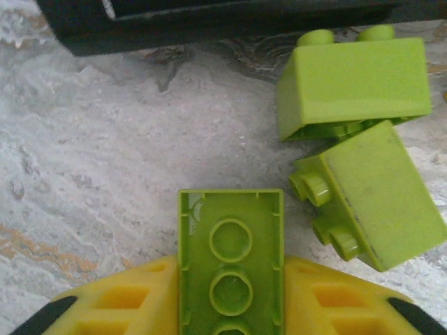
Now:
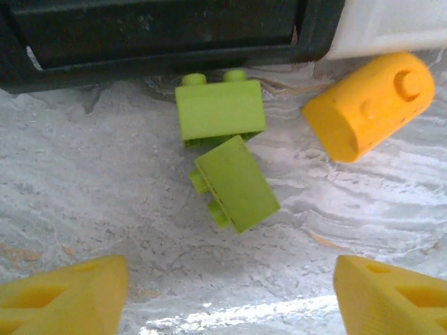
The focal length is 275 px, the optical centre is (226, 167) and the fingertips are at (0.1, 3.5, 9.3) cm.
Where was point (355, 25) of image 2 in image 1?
out of view
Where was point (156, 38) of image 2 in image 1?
out of view
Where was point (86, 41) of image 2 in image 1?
out of view
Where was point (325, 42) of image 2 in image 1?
out of view
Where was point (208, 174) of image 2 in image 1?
[339, 177]
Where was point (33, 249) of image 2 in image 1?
[88, 257]
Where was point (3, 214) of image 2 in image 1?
[57, 211]
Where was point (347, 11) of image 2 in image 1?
out of view
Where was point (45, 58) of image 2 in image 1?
[121, 1]
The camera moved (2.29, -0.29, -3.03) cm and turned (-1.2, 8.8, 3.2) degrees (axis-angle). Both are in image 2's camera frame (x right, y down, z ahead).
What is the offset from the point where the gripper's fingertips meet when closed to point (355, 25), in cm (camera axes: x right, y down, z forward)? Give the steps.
Same point in image 1: out of view, so can't triangulate
Depth ≈ 10.0 cm
Right of the camera = (x - centre x) · depth / focal length = (355 - 226) · 10.0 / 275 = 4.7 cm
Down from the camera = (y - centre y) · depth / focal length = (25 - 167) · 10.0 / 275 = -5.2 cm
Offset = (right, down, depth) - fingertips = (4.7, -5.2, 10.0) - (0.1, 3.5, 9.3) = (4.6, -8.7, 0.7) cm
If I closed now, would that point be between the fingertips? no
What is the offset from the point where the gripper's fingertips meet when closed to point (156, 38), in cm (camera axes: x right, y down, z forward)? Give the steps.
Same point in image 1: out of view, so can't triangulate
Depth ≈ 9.3 cm
Right of the camera = (x - centre x) · depth / focal length = (156 - 226) · 9.3 / 275 = -2.4 cm
Down from the camera = (y - centre y) · depth / focal length = (38 - 167) · 9.3 / 275 = -4.4 cm
Offset = (right, down, depth) - fingertips = (-2.4, -4.4, 9.3) - (0.1, 3.5, 9.3) = (-2.5, -7.9, 0.0) cm
If I closed now, would that point be between the fingertips? no
